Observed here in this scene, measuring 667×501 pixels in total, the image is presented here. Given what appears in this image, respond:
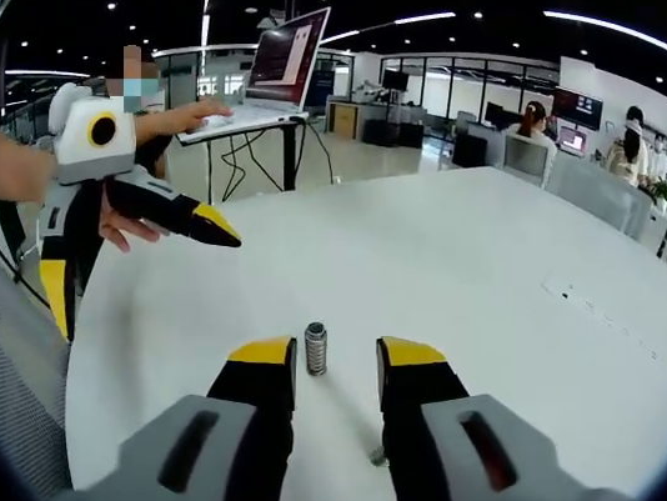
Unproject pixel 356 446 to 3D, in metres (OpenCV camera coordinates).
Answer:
(0.017, 0.143, 0.153)

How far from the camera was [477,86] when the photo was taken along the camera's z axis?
4088 mm

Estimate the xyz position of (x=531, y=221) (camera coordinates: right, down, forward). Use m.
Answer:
(0.539, -0.068, 0.571)

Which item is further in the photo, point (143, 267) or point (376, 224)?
point (376, 224)

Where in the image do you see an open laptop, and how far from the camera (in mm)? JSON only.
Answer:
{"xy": [290, 56], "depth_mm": 504}

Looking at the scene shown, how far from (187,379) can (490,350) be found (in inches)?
11.53

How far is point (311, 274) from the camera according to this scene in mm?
338

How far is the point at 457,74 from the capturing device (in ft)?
13.895

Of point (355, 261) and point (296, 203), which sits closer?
point (355, 261)

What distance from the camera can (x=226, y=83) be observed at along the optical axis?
4.210 m

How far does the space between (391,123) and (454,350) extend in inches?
199.80

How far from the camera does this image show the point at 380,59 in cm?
479.9

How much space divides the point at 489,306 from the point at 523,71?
588.8 centimetres

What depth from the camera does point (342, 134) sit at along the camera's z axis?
16.018 ft

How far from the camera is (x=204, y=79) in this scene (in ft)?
13.281

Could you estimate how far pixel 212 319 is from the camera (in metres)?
0.252

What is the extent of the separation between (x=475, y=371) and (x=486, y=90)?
5.931 metres

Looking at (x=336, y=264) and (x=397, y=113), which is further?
(x=397, y=113)
